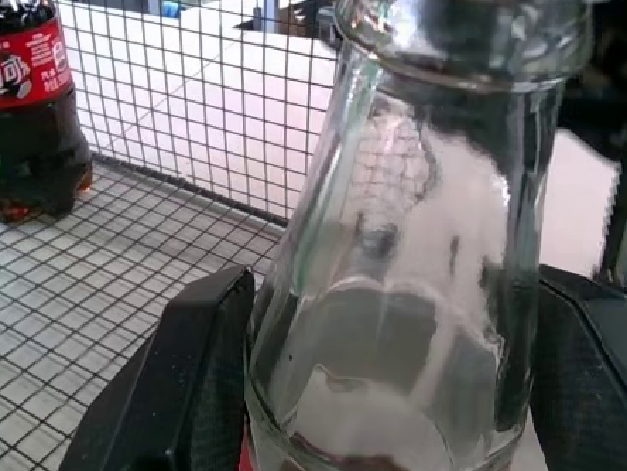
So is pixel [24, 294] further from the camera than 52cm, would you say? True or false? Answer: false
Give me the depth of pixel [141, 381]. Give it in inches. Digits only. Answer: 2.7
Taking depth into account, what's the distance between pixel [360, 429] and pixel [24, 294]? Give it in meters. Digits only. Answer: 0.224
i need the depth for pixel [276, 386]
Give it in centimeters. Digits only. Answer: 8.3
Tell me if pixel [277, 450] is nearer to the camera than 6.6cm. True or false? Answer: false
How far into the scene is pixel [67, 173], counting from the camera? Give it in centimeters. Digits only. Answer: 29.6
